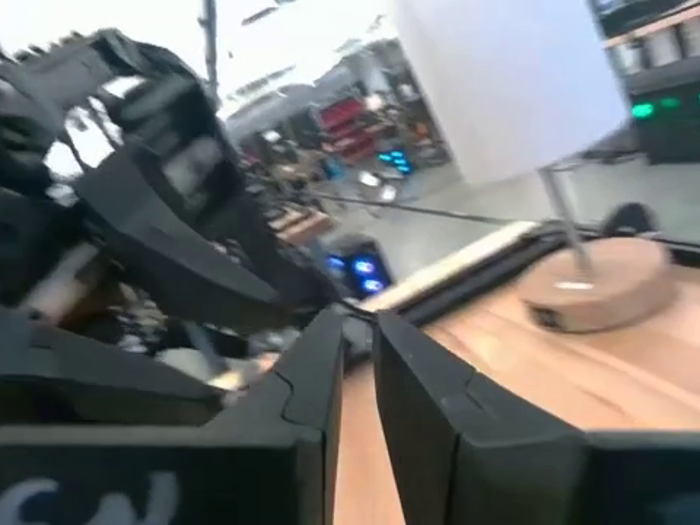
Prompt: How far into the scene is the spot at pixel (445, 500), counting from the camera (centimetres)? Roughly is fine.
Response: About 7 centimetres.

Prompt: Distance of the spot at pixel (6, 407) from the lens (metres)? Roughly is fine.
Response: About 0.11 metres.

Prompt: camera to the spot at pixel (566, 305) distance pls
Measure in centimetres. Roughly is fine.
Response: About 49 centimetres.

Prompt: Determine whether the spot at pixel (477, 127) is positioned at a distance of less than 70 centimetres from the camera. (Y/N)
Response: Y.

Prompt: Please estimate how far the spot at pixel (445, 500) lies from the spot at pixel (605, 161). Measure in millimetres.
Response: About 3985 millimetres.

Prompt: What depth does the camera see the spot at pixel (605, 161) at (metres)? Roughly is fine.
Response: About 3.55 metres.

